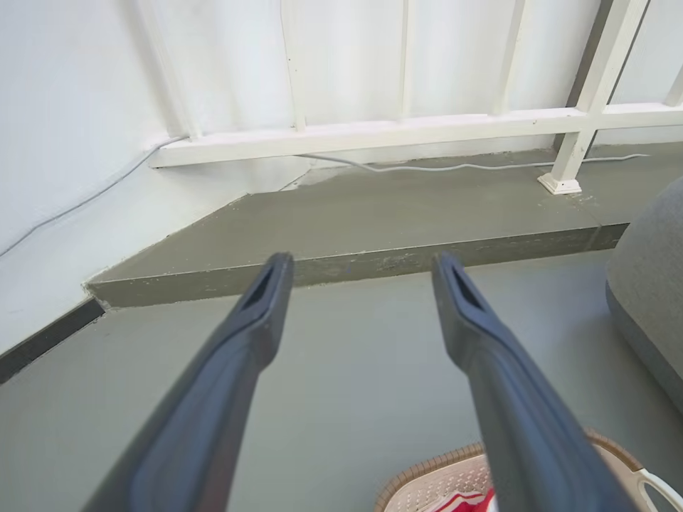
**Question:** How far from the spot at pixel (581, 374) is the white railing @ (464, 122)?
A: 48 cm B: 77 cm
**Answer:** A

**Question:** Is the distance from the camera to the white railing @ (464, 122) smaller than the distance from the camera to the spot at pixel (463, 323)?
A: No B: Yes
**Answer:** A

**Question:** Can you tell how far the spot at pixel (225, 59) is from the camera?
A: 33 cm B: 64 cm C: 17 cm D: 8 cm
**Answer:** B

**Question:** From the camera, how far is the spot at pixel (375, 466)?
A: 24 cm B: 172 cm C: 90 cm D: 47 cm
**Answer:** D

